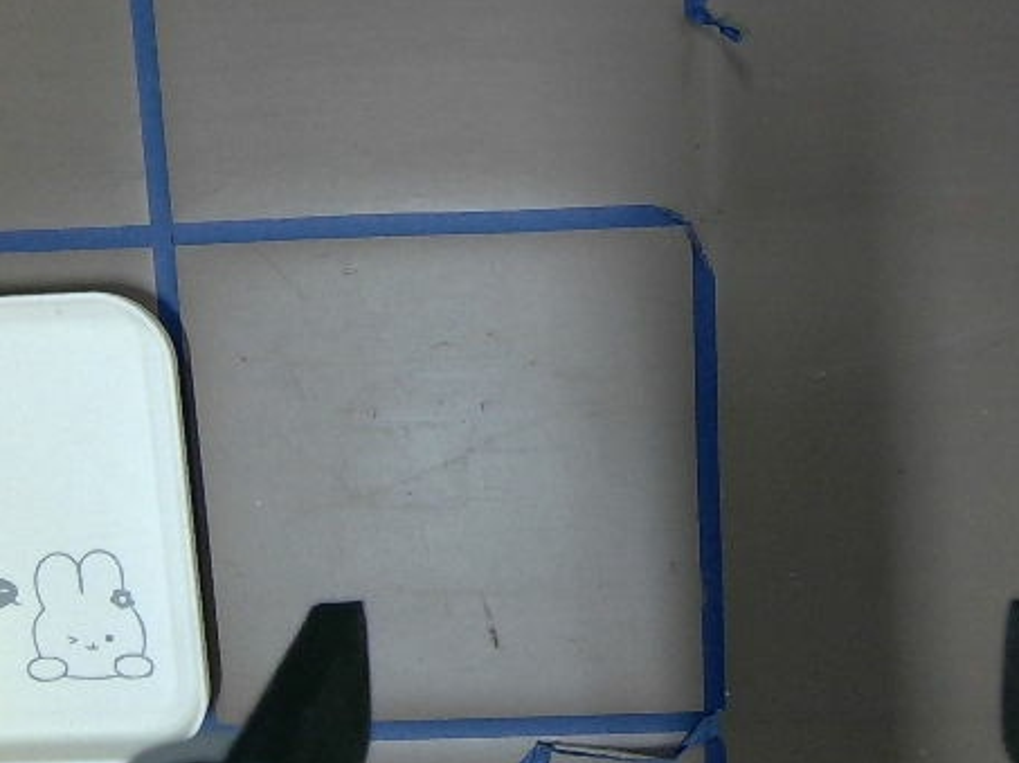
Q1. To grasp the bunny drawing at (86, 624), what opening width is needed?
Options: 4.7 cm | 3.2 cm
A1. 4.7 cm

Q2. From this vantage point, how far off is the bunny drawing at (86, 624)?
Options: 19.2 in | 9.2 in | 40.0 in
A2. 19.2 in

